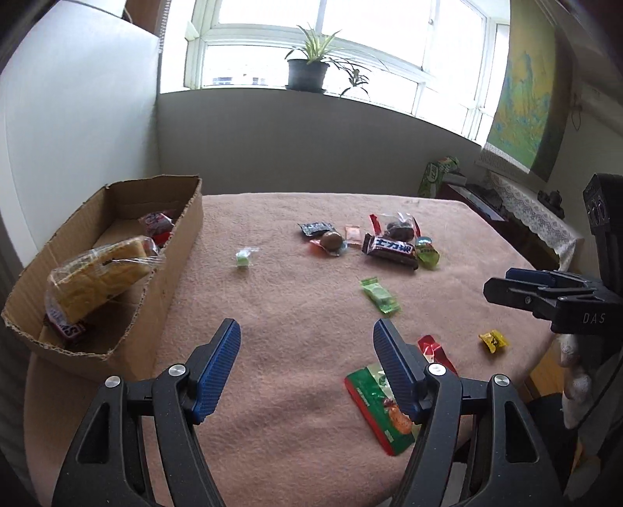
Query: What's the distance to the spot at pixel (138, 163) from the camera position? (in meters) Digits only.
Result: 0.477
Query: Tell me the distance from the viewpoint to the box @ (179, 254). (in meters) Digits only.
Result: 0.208
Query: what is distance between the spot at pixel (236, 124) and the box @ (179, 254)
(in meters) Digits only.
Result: 0.633
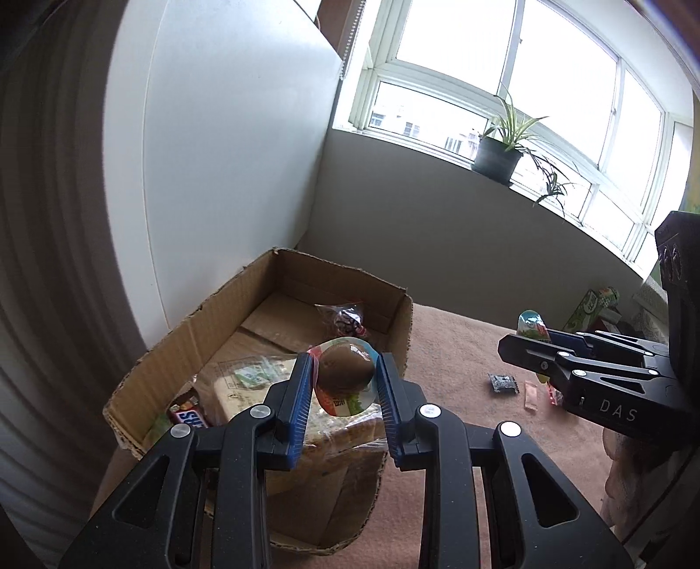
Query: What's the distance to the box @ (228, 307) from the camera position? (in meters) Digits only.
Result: 0.238
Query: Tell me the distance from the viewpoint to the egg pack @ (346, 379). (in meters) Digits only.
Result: 0.116
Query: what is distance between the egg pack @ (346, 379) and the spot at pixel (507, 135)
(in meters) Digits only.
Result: 0.824
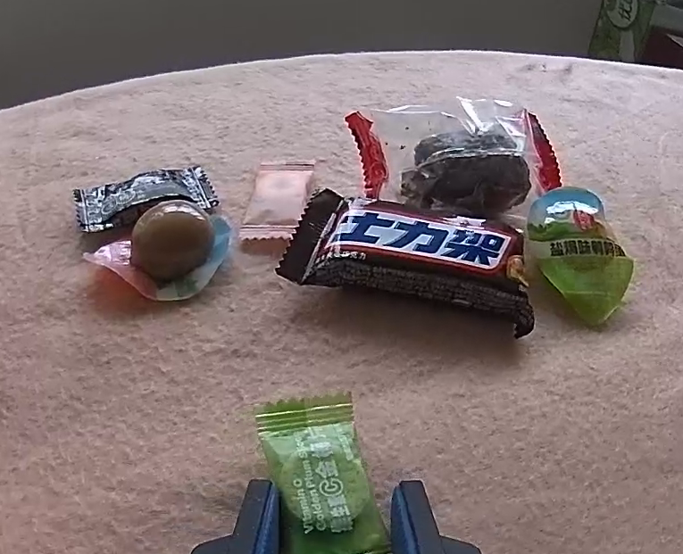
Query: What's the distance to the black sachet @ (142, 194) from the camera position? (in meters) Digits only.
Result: 0.188
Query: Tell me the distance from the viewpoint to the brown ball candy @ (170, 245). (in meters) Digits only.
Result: 0.166
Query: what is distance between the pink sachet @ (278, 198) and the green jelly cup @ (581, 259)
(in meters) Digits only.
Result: 0.109
